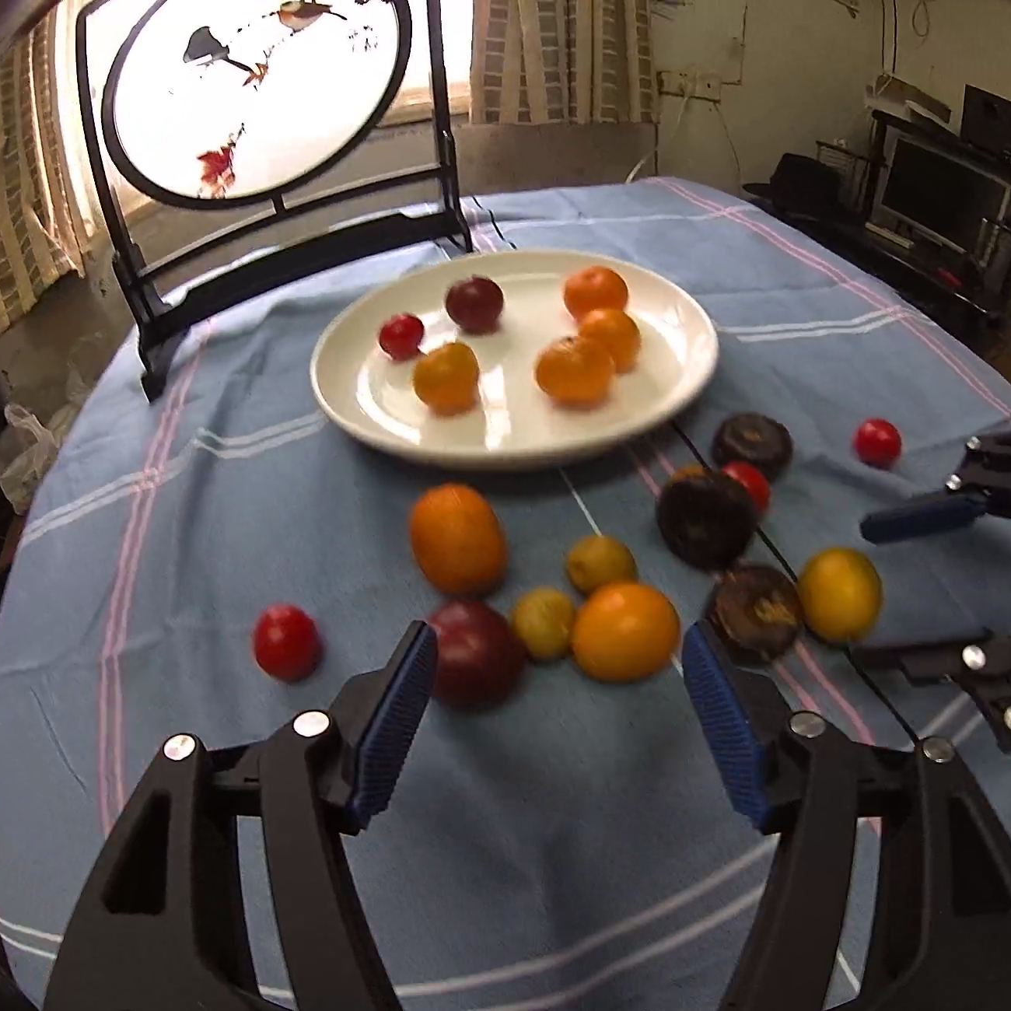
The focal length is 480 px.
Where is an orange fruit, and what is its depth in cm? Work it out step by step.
Position in the image: (455, 528)
Endpoints: (412, 552), (502, 530)
Size in pixels = sqrt((502 - 412)^2 + (552 - 530)^2) = 93 px
Physical size: about 3.6 cm
Distance from the camera = focal length * physical size / size in pixels = 480 * 3.6 / 93 = 18.6 cm
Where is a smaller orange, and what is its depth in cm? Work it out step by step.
Position in the image: (575, 370)
Endpoints: (536, 364), (611, 380)
Size in pixels = sqrt((611 - 536)^2 + (380 - 364)^2) = 77 px
Physical size: about 4.0 cm
Distance from the camera = focal length * physical size / size in pixels = 480 * 4.0 / 77 = 24.9 cm
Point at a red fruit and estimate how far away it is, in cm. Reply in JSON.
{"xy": [286, 644], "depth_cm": 15.9}
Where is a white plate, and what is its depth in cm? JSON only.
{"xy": [515, 429], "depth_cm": 25.5}
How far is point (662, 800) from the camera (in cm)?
13.9
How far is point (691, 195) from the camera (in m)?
0.603
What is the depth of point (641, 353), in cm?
30.2
